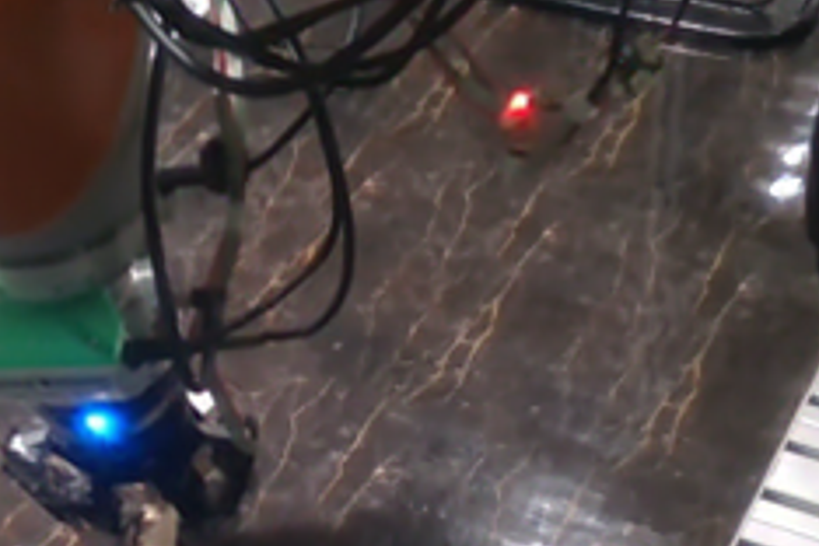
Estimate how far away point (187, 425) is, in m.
0.834
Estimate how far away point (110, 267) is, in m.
0.716
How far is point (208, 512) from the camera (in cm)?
89.3
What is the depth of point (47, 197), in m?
0.656
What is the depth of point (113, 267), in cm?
71.8
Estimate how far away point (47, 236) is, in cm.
67.6
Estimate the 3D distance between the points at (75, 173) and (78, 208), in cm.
2.0
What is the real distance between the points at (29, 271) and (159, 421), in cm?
13.6
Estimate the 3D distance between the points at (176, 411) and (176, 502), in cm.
7.0
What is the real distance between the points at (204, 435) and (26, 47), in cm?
29.0
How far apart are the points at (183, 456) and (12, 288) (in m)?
0.170
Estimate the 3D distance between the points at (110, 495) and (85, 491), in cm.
3.8
